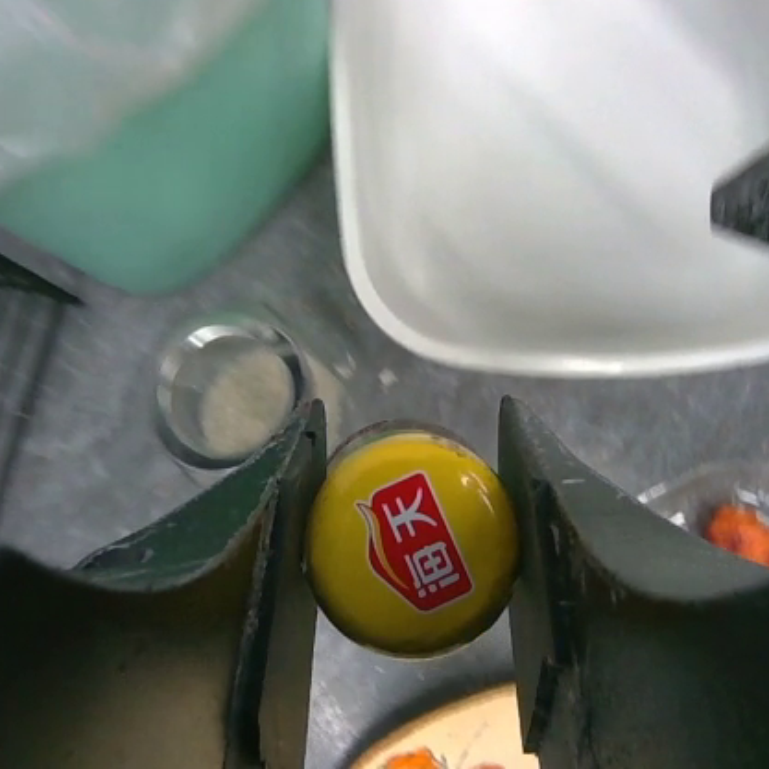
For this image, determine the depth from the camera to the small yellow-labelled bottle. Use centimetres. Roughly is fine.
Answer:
Roughly 11 centimetres.
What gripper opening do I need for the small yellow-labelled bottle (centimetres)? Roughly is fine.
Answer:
Roughly 3 centimetres.
